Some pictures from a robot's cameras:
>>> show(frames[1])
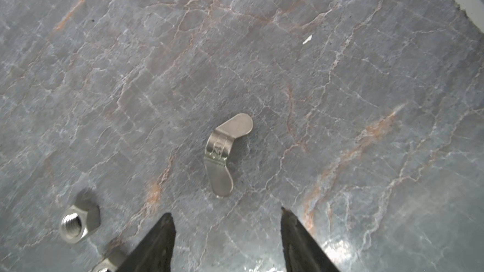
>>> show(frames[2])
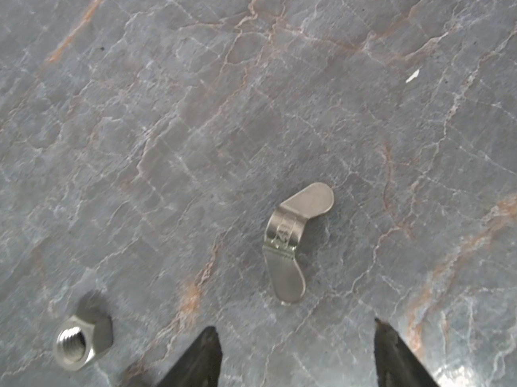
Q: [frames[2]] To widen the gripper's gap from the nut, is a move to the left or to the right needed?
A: Right
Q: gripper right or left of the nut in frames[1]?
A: Right
